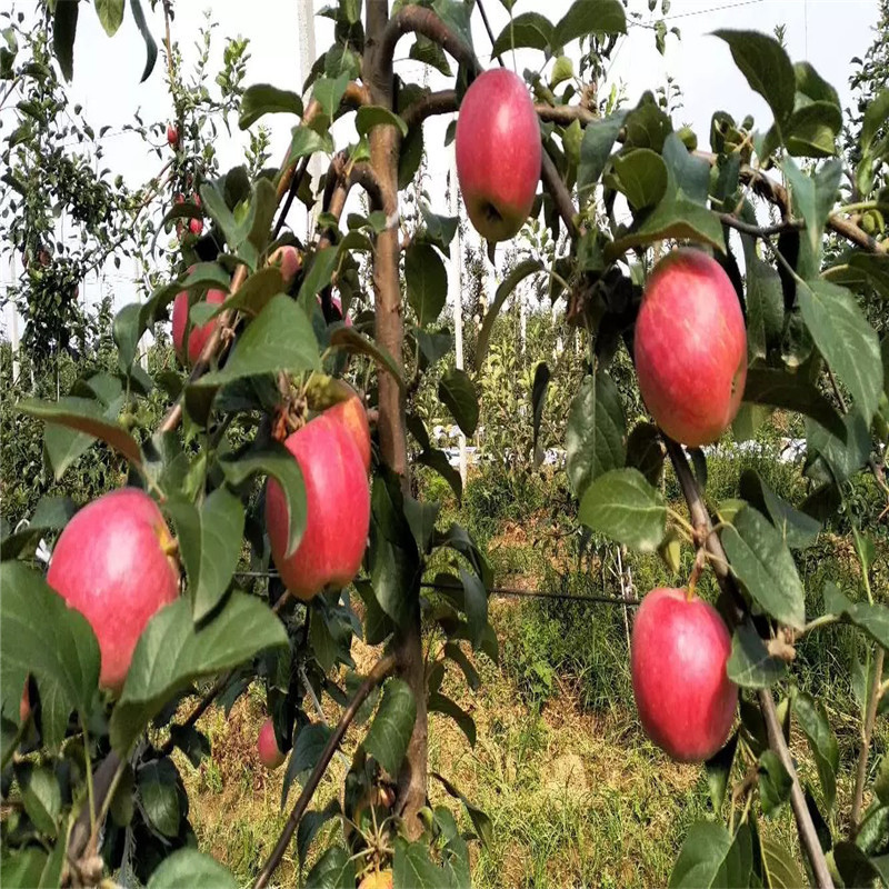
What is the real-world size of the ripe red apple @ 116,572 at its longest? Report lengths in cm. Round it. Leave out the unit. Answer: 8
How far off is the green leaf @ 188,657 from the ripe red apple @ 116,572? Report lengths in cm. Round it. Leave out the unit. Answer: 7
